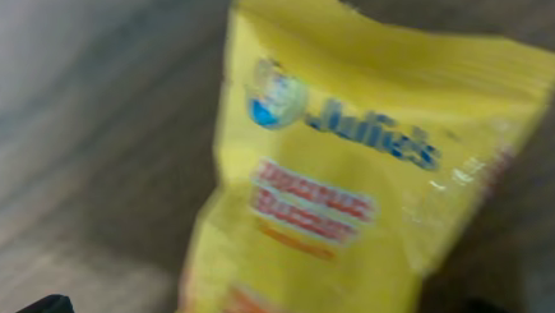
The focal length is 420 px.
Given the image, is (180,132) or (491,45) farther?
(180,132)

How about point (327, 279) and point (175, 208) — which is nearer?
point (327, 279)

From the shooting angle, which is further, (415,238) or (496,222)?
(496,222)

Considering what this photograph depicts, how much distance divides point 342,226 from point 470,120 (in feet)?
0.096

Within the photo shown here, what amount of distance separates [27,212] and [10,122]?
0.103 feet

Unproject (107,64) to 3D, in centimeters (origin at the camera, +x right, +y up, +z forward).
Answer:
(-5.2, 2.8, 12.5)

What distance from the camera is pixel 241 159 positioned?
0.087 metres

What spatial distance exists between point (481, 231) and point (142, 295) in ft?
0.320

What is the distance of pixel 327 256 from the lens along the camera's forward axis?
0.254 feet

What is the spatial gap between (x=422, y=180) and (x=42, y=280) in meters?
0.130

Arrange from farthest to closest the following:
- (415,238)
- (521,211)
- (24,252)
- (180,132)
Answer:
(24,252) → (180,132) → (521,211) → (415,238)

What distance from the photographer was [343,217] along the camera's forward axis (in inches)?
3.02

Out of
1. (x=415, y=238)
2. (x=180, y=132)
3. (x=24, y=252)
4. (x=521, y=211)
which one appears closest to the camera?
(x=415, y=238)

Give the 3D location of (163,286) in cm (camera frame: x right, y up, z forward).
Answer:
(-3.5, -4.0, 12.3)

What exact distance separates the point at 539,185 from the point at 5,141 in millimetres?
159

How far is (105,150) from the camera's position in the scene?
4.98 inches

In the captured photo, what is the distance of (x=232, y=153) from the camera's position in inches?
3.50

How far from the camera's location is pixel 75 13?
127mm

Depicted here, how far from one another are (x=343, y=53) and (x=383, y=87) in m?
0.010

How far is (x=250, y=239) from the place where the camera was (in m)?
0.084

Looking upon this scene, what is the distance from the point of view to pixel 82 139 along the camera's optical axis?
5.07 inches

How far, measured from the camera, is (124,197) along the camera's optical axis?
0.125m

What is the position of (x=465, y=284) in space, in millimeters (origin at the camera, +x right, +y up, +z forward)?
(44, -30, 99)
